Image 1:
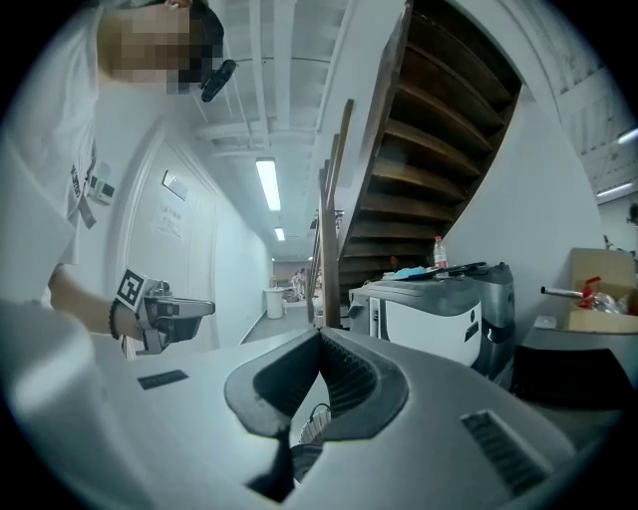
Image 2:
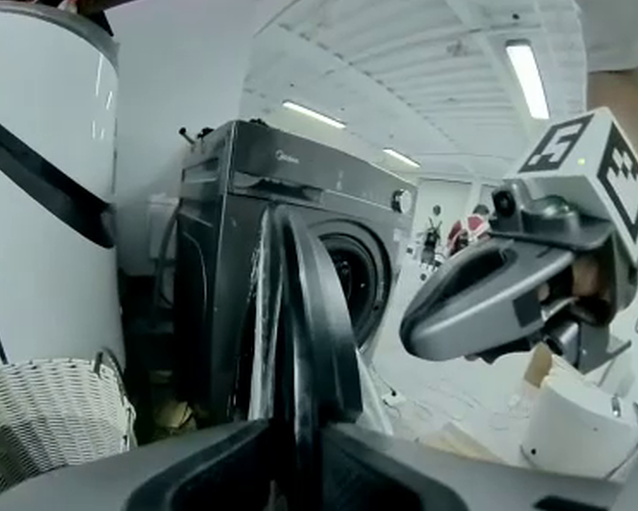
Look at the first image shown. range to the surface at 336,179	4.3 feet
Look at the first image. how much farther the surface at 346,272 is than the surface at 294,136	1.6 feet
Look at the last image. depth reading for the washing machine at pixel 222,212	1.5 feet
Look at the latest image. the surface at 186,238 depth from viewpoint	2.2 feet
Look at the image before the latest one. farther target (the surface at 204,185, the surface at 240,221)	the surface at 240,221
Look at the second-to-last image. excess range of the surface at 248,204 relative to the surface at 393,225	4.0 feet
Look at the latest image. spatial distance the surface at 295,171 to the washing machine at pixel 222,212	0.5 feet
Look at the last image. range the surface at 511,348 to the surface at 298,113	16.1 feet
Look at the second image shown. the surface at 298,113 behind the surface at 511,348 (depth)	13.7 feet
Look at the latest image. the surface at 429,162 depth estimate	18.3 feet
